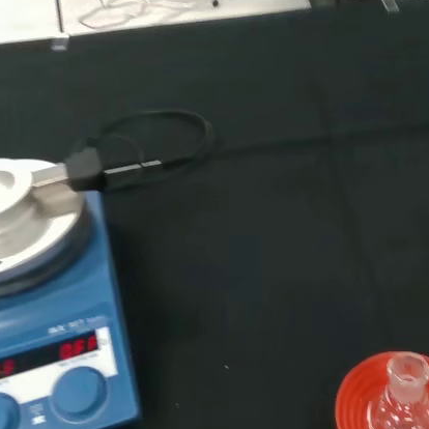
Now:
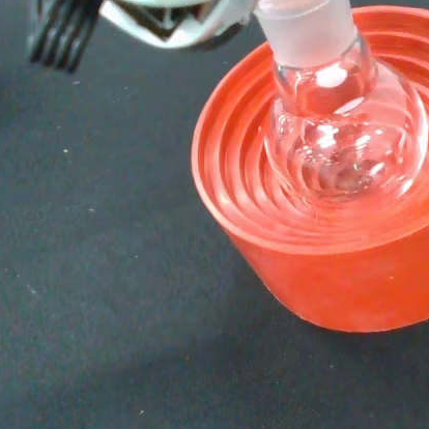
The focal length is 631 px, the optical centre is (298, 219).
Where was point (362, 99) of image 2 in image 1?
[419, 412]
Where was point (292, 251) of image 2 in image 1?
out of view
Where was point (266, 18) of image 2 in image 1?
[397, 383]
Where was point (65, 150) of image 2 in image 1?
[232, 362]
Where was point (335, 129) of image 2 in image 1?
[406, 421]
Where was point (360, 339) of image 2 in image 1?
out of view
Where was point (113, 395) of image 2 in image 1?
out of view
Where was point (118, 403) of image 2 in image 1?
out of view
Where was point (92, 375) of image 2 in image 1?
out of view
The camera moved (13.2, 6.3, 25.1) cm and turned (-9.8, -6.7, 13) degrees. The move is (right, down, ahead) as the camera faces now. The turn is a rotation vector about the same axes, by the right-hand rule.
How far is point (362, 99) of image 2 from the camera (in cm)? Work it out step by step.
Match in image 1: (419, 412)
Lens distortion: small
With the camera's turn undone = (419, 412) rotated by (9.8, 6.7, -13) degrees = (521, 264)
Parallax in y = 264 - 99 = 165 px
Pixels from centre = 264 - 219 = 45 px
Depth = (focal length · move down - pixels from centre · move ahead) / parallax = (631 · 6.3 - 45 · 25.1) / 165 = (3975.3 - 1129.5) / 165 = 2845.8 / 165 = 17.2 cm
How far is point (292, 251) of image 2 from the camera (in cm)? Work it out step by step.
Match in image 1: out of view, so can't triangulate
Depth ≈ 16.4 cm
